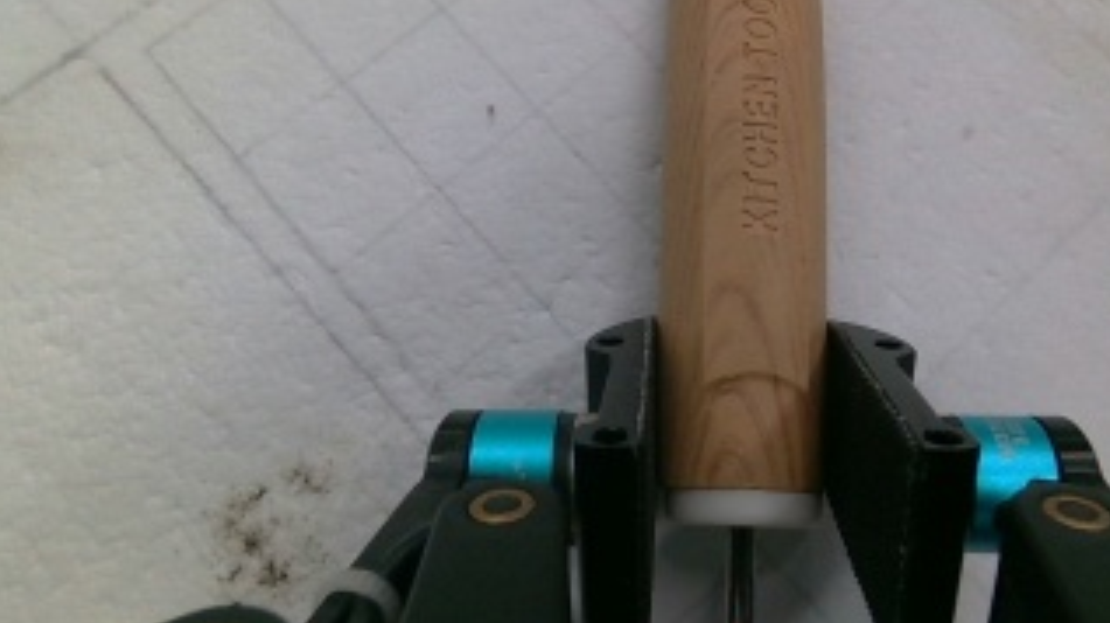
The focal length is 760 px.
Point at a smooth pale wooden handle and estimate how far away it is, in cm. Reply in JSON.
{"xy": [744, 309], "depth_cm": 8.5}
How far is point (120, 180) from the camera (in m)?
0.115
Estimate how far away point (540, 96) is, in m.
0.122
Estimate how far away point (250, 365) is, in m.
0.111
